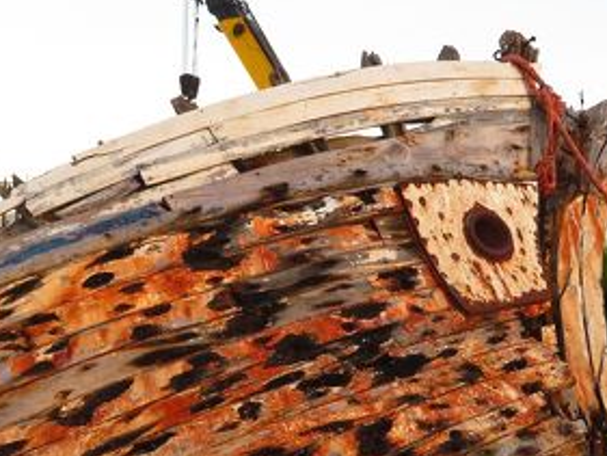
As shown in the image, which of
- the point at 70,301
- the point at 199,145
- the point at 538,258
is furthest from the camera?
the point at 538,258

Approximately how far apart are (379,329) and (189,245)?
0.80 metres

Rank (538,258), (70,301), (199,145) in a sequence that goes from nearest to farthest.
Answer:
(70,301)
(199,145)
(538,258)

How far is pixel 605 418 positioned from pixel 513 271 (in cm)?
96

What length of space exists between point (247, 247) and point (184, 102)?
0.91m

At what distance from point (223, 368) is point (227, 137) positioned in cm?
95

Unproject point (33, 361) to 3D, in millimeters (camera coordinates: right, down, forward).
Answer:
(-819, 406, 2791)

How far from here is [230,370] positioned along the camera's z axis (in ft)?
10.1

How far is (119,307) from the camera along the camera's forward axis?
295cm

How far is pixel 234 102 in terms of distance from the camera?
3.62 m

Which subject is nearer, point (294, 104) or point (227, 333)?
point (227, 333)

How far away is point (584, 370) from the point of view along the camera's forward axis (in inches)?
174

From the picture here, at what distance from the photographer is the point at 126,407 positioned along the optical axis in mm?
2883

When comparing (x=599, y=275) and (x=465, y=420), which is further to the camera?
(x=599, y=275)

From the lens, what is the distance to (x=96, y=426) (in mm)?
2824

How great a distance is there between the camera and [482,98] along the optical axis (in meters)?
4.33

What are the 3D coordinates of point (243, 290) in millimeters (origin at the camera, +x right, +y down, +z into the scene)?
(-209, 216, 3171)

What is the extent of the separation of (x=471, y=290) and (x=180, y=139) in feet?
4.39

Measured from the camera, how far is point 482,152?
4.20 m

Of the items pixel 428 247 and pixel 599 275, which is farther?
pixel 599 275

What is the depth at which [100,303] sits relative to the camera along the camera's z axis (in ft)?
9.60

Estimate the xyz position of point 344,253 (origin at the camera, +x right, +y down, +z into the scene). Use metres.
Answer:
(0.15, 0.10, 3.45)

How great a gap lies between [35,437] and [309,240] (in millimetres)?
1184
